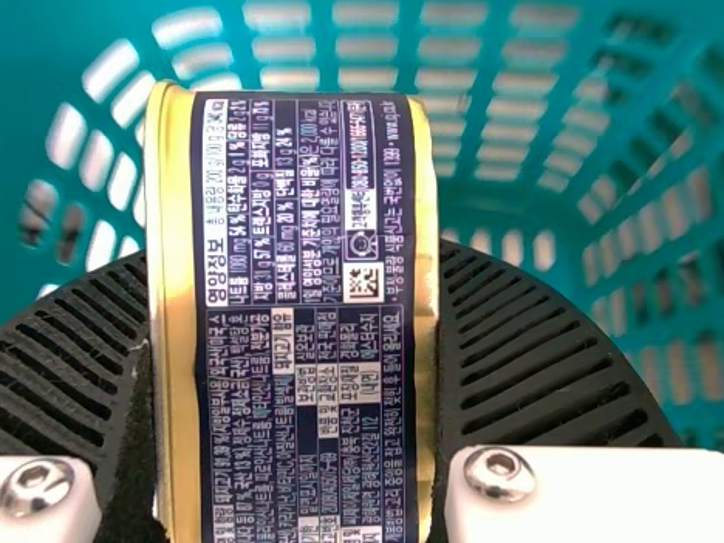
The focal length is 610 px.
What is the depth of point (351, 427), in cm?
10.5
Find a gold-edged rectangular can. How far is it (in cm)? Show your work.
Location: (242, 166)
Edge pixels: (151, 339), (436, 330)
Size in pixels = √((436 − 151)² + (339 − 330)²) = 285 px
Real size ≈ 4.9 cm
Depth = focal length × real size / size in pixels = 610 × 4.9 / 285 = 10.5 cm
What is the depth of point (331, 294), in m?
0.104
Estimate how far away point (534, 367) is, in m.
0.094
